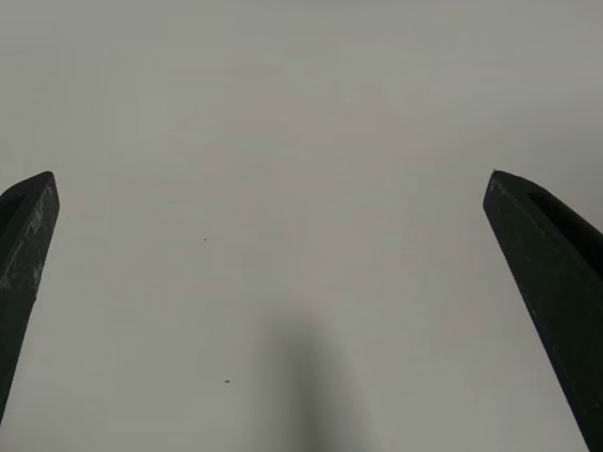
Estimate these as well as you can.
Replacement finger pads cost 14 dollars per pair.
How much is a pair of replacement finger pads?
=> 14 dollars
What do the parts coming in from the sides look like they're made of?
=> They look like dark plastic or rubber, though the photo doesn't make it certain.
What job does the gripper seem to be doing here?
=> No clear task is visible, as the gripper is just open over a bare surface with nothing in its grasp.
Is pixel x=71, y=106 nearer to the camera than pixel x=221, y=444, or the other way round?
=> pixel x=221, y=444
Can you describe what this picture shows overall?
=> A plain, pale grey or off-white surface fills most of the view, with a couple of tiny dark specks and a soft shadow near the bottom middle. Two dark gripper fingers reach in from the left and right edges. There are no objects between them.
